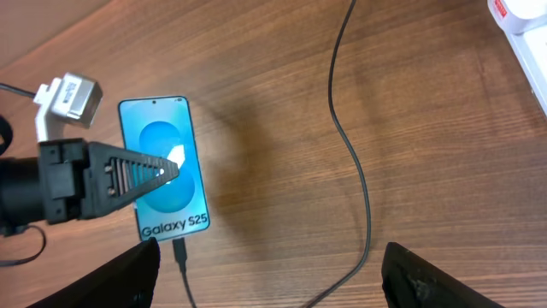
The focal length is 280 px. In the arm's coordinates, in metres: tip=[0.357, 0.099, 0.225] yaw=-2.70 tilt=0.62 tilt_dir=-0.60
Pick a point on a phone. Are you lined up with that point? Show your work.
Phone: pixel (172, 213)
Going straight down, the gripper lands at: (342, 203)
Offset right in the picture: about -0.155 m
Offset up in the picture: about -0.007 m
Picture right, in the arm's axes = (cos(yaw), sin(yaw)) = (cos(-2.70), sin(-2.70)) = (-0.904, -0.427)
Picture up, in the arm's axes = (-sin(yaw), cos(yaw)) = (0.427, -0.904)
Move = offset right * picture right + offset up * picture up = -0.155 * (-0.904, -0.427) + (-0.007) * (0.427, -0.904) = (0.137, 0.073) m
Goal = tip + move = (0.357, 0.099) + (0.137, 0.073) = (0.494, 0.172) m
Distance to move = sqrt(0.137^2 + 0.073^2) = 0.155 m
Lined up (within 0.02 m)? 0.155 >= 0.02, so no
